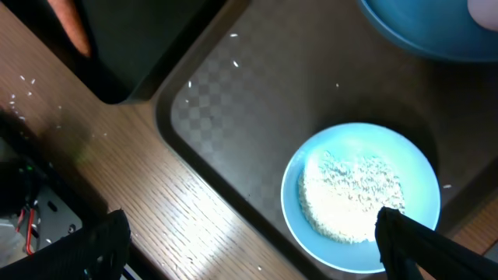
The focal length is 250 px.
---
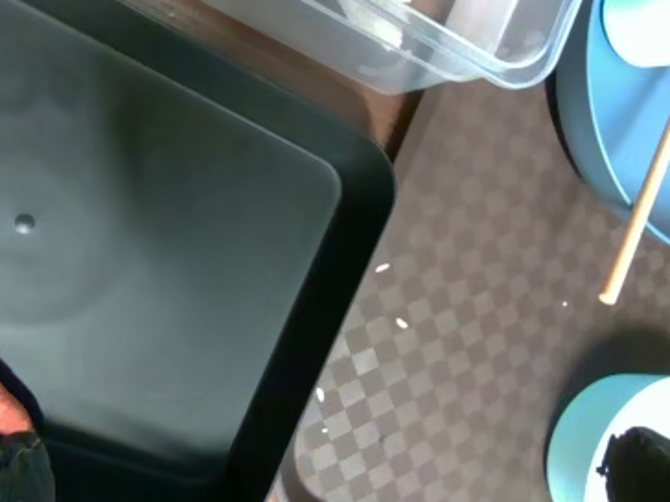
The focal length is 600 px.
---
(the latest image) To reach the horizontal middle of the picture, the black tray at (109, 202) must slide right.
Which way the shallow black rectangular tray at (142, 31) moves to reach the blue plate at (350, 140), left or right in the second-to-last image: right.
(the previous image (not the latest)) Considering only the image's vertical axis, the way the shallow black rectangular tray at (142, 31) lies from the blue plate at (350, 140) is up.
